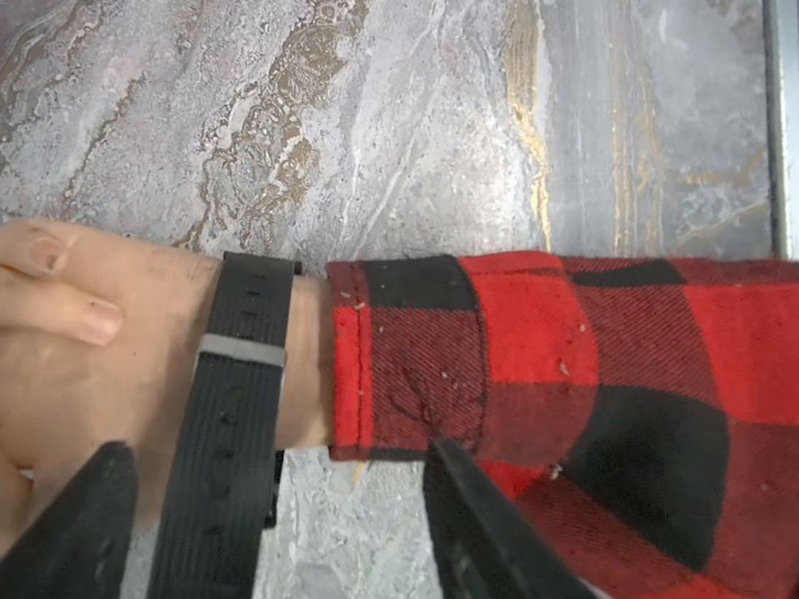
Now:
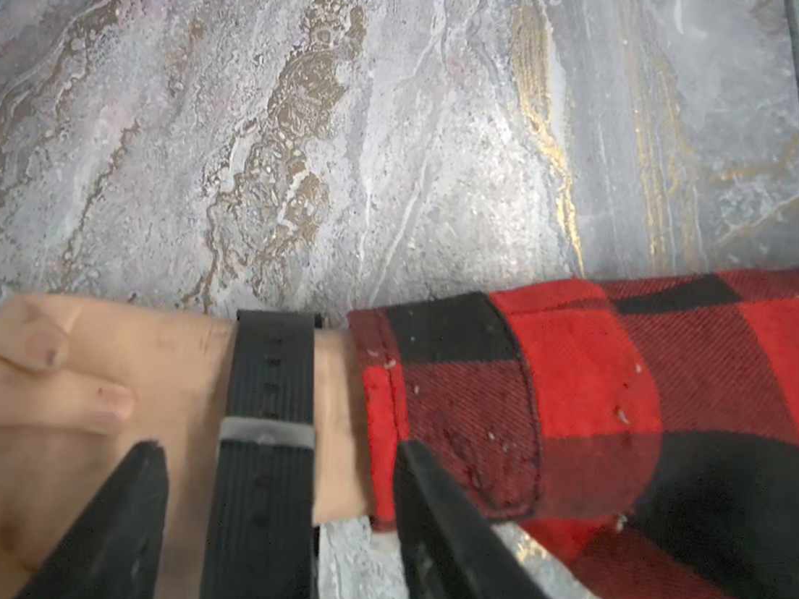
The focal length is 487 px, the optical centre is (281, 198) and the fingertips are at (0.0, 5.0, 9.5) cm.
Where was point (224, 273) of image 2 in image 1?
[214, 224]
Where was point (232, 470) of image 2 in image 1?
[207, 380]
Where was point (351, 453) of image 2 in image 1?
[317, 382]
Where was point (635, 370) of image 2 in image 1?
[579, 330]
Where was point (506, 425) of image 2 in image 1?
[458, 366]
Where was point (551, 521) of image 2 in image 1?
[494, 463]
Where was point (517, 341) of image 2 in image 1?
[477, 296]
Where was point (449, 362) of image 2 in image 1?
[412, 308]
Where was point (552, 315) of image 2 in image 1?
[511, 277]
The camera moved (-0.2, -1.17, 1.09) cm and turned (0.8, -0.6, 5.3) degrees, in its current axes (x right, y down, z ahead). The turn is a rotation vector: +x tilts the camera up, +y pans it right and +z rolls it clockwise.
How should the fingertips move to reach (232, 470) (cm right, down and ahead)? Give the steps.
In image 1: (207, 380)
Lens distortion: small
Without the rotation = (207, 380) rotated by (-0.8, 0.6, -5.3) degrees = (229, 393)
Parallax in y = 393 - 470 = -77 px
Pixels from centre = 393 - 198 = 195 px
Depth = (focal length * move down - pixels from centre * move ahead) / parallax = (487 * (-1.17) - 195 * 1.09) / (-77) = (-569.79 - 212.55) / (-77) = -782.34 / (-77) = 10.2 cm
Right of the camera ≈ -1.0 cm
Down from the camera ≈ 5.4 cm
From the fingertips = (right, down, depth) - fingertips = (-1.0, 5.4, 10.2) - (0.0, 5.0, 9.5) = (-1.0, 0.4, 0.7) cm
Is that point where the fingertips would close? yes
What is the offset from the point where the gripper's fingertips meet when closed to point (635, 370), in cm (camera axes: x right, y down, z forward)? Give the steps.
In image 1: (579, 330)
Lens distortion: small
Without the rotation = (579, 330) rotated by (-0.8, 0.6, -5.3) degrees = (598, 310)
Parallax in y = 310 - 370 = -60 px
Pixels from centre = 310 - 198 = 112 px
Depth = (focal length * move down - pixels from centre * move ahead) / parallax = (487 * (-1.17) - 112 * 1.09) / (-60) = (-569.79 - 122.08) / (-60) = -691.87 / (-60) = 11.5 cm
Right of the camera ≈ 8.4 cm
Down from the camera ≈ 3.8 cm
From the fingertips = (right, down, depth) - fingertips = (8.4, 3.8, 11.5) - (0.0, 5.0, 9.5) = (8.4, -1.2, 2.0) cm
Is that point where the fingertips would close? no
